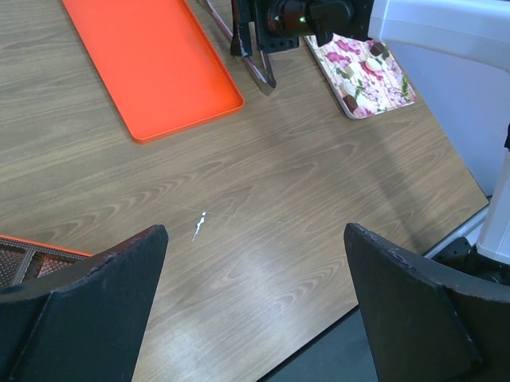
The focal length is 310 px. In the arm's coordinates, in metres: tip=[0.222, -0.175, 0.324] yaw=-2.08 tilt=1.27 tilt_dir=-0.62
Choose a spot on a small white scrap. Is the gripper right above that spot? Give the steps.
Small white scrap: pixel (202, 219)
Spot straight below the gripper: (183, 284)
Gap right in the image ≈ 0.022 m
Gap up in the image ≈ 0.096 m
Image right, in the arm's axes = (cos(yaw), sin(yaw)) = (cos(-2.08), sin(-2.08)) = (-0.487, -0.873)
Image up, in the arm's axes = (-sin(yaw), cos(yaw)) = (0.873, -0.487)
Move = gap right × image right + gap up × image up = 0.022 × (-0.487, -0.873) + 0.096 × (0.873, -0.487) = (0.073, -0.066) m
Target = tip + move = (0.222, -0.175) + (0.073, -0.066) = (0.295, -0.241) m
Length of the move = √(0.073² + (-0.066)²) = 0.098 m
Lined up (within 0.02 m)? 0.098 ≥ 0.02, so no
